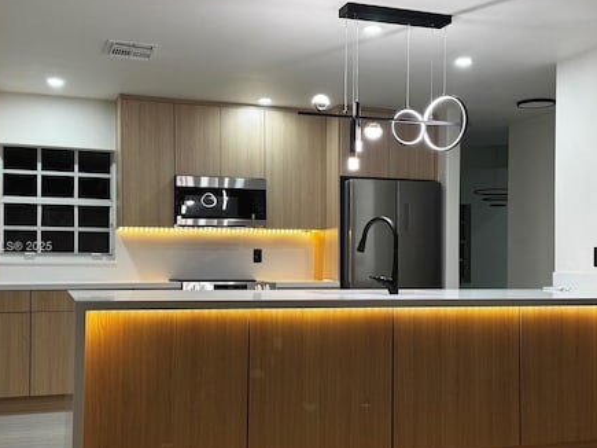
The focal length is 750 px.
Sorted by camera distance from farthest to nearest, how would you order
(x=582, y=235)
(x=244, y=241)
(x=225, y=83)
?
(x=244, y=241)
(x=225, y=83)
(x=582, y=235)

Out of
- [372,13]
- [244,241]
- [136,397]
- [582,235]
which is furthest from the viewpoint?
[244,241]

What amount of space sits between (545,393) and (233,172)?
136 inches

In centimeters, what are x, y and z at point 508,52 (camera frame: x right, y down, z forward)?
(139, -113, 496)

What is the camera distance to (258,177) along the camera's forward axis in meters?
6.69

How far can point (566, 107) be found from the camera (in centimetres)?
510

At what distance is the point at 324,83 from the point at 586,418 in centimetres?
309

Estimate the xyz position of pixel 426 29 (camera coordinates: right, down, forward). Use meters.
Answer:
(0.75, -1.14, 4.45)

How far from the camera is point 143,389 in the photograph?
11.4 ft

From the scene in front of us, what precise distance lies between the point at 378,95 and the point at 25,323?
3370 millimetres

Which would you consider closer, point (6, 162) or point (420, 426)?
point (420, 426)

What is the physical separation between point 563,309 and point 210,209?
10.7 ft

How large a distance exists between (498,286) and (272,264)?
15.1ft

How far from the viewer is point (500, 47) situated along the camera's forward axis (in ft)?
15.8

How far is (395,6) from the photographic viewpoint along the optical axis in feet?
13.4

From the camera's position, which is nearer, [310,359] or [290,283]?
[310,359]

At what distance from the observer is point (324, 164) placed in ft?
22.7

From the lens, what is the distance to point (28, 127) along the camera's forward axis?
651cm

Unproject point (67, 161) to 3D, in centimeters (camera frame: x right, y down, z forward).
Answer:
(-205, -55, 674)

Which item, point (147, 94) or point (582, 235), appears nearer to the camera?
point (582, 235)

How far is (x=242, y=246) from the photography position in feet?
23.2

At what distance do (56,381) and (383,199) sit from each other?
313 centimetres

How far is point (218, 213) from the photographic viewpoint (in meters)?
6.52
